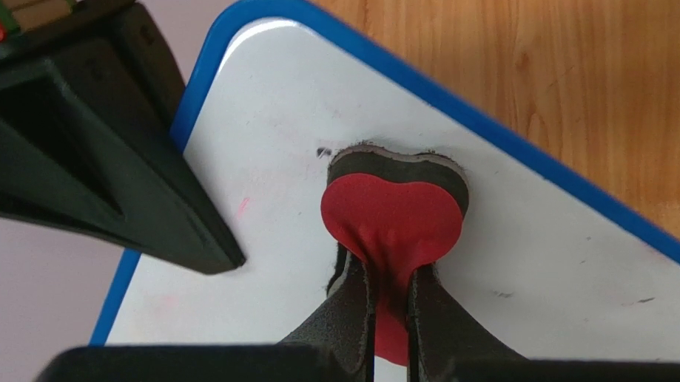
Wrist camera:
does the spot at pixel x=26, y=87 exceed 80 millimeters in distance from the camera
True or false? True
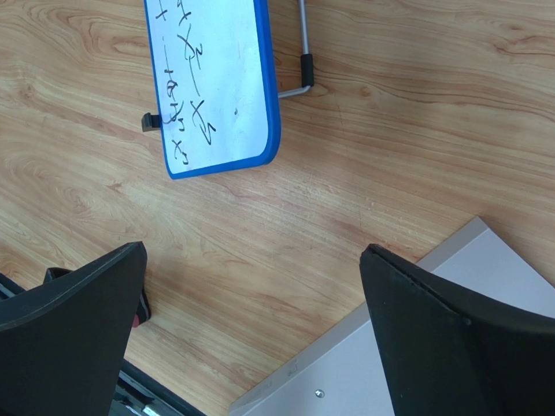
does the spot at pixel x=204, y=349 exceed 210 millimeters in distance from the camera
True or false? True
